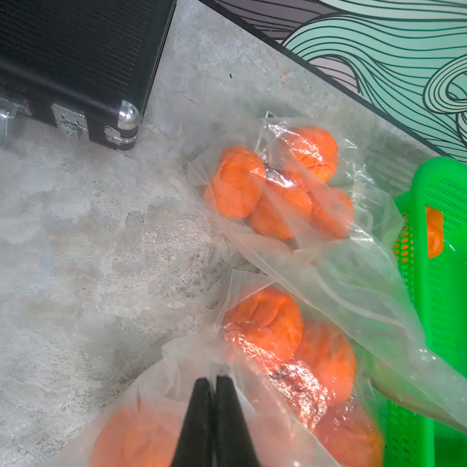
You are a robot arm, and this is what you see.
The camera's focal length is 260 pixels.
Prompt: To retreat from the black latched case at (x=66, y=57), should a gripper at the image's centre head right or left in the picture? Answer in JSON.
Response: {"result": "right"}

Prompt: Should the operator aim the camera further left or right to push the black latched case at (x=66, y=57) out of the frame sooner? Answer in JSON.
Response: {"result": "right"}

